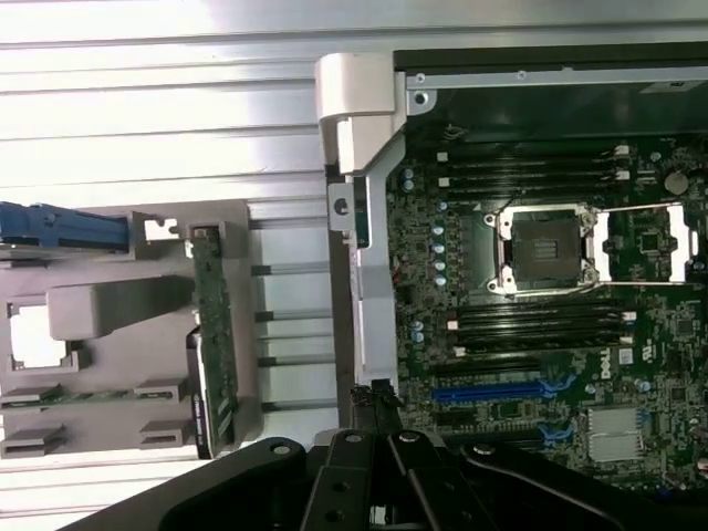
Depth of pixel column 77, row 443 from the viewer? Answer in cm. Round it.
The depth is 37 centimetres.
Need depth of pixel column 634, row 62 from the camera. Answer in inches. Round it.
Maybe 8 inches.
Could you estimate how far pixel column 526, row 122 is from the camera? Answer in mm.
Depth: 301 millimetres.
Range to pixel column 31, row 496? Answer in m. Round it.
0.38 metres.
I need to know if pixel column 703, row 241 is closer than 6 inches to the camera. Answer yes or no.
no
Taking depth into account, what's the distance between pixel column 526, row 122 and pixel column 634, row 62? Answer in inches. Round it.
I get 4 inches.
